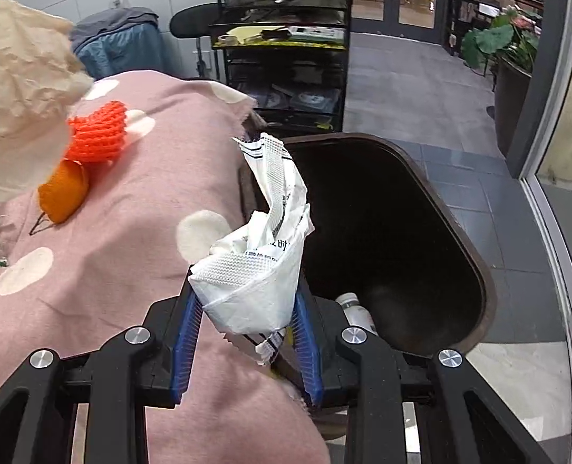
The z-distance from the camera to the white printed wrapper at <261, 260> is 10 cm.
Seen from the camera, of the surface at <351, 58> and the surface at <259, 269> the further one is the surface at <351, 58>.
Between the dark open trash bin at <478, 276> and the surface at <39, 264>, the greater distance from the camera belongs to the dark open trash bin at <478, 276>.
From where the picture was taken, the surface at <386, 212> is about 43 cm away.
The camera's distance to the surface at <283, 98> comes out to 86 cm.
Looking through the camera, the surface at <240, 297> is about 10 cm away.
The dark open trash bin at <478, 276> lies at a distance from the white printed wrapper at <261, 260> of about 25 cm.
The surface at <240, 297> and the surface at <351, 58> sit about 334 cm from each other.
